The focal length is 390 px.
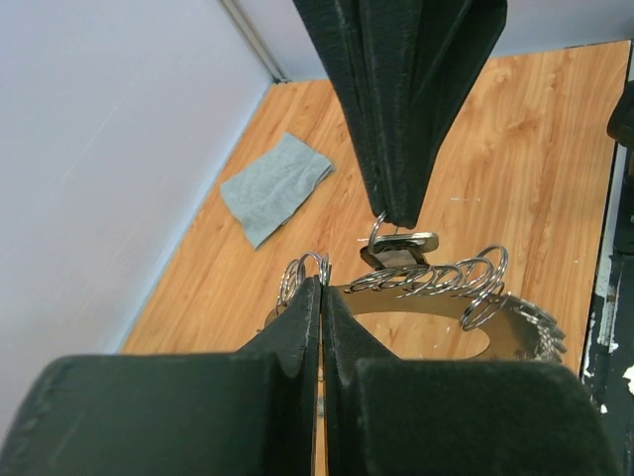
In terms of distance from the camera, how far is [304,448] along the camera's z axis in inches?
2.62

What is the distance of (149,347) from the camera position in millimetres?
694

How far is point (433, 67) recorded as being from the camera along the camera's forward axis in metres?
0.110

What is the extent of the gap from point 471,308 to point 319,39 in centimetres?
11.7

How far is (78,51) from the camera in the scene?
63.0 cm

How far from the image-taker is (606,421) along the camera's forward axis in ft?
1.188

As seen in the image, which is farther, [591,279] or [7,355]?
[7,355]

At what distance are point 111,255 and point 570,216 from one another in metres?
0.744

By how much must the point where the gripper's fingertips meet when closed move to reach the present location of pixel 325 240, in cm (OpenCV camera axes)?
(0.4, -2.0, 48.0)

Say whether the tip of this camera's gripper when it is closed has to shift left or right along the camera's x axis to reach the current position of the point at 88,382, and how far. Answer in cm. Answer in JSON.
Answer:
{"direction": "left", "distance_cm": 1.9}

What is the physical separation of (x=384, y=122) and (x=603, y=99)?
58.2 cm

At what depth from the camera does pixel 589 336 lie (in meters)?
0.402

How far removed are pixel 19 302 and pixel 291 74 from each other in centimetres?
75.1

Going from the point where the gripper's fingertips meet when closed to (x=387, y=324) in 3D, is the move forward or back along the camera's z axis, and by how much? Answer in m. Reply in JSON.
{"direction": "forward", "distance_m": 0.360}

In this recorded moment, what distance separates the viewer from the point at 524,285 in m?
0.456

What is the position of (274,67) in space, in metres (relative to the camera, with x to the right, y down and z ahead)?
(-0.120, -0.432, 0.960)

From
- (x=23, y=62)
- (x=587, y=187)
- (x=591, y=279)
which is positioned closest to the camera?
(x=591, y=279)

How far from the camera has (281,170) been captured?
2.408ft

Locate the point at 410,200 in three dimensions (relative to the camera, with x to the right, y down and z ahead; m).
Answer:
(0.027, -0.013, 0.121)

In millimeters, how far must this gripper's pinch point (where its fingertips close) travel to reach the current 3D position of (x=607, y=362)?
384

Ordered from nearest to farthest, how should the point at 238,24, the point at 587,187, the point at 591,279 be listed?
the point at 591,279 < the point at 587,187 < the point at 238,24

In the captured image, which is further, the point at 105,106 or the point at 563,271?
the point at 105,106

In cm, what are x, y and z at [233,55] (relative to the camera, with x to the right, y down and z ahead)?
(-20.6, -42.7, 88.0)

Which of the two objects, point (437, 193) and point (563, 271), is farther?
point (437, 193)

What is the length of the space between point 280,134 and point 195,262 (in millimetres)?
323

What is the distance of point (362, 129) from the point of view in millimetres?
113

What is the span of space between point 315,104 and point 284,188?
241 mm
